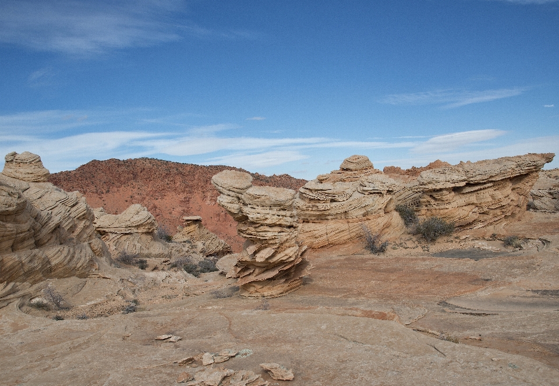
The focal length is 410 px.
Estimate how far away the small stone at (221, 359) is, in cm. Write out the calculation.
Edges: (213, 357), (229, 358)
True size ≈ 19.9 cm
Apparent size = √((229 - 213)² + (358 - 357)²) = 16 px
Depth = focal length · true size / apparent size = 410 · 19.9 / 16 = 509.9 cm
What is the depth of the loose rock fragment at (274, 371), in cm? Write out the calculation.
Edges: (260, 364), (292, 379)
True size ≈ 39.1 cm
Apparent size = √((292 - 260)² + (379 - 364)²) = 35 px
Depth = focal length · true size / apparent size = 410 · 39.1 / 35 = 458.0 cm
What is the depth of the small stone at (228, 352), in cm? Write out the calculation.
Edges: (217, 352), (236, 354)
True size ≈ 23.7 cm
Apparent size = √((236 - 217)² + (354 - 352)²) = 19 px
Depth = focal length · true size / apparent size = 410 · 23.7 / 19 = 511.4 cm
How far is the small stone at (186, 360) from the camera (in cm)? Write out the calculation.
Edges: (177, 363), (194, 358)
True size ≈ 21.7 cm
Apparent size = √((194 - 177)² + (363 - 358)²) = 18 px
Depth = focal length · true size / apparent size = 410 · 21.7 / 18 = 494.3 cm
